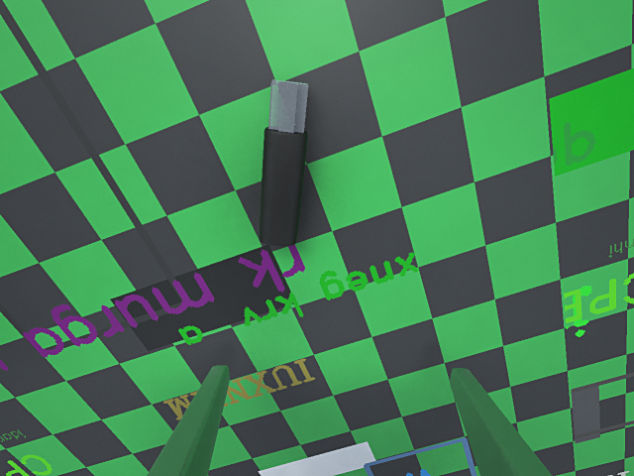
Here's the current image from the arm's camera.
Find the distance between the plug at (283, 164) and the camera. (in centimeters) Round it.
Maybe 12 cm.
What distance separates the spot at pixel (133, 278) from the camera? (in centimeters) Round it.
Somewhere near 15 cm.
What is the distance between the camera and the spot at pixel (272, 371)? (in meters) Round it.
Looks like 0.18 m.
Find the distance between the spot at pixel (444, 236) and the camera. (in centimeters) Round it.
Its depth is about 15 cm.
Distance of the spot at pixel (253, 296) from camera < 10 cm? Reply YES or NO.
NO.
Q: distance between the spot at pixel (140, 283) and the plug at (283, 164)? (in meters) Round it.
0.08 m or so.
